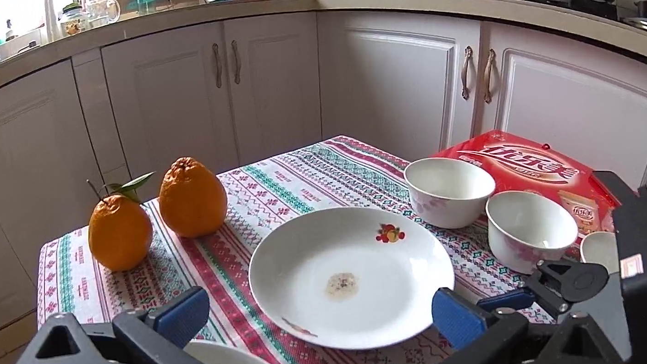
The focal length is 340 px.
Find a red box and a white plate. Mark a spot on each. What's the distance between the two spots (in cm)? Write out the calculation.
Red box: at (520, 164), depth ≈ 55.5 cm
White plate: at (346, 278), depth ≈ 32.9 cm
Offset in the image plane ≈ 37.5 cm
Depth offset = 55.5 − 32.9 = 22.6 cm
Straight-line distance = √(offset in the image plane² + depth offset²) = √(37.5² + 22.6²) = 43.8 cm
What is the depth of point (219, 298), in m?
0.31
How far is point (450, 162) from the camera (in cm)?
42.8
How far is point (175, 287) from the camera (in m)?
0.32
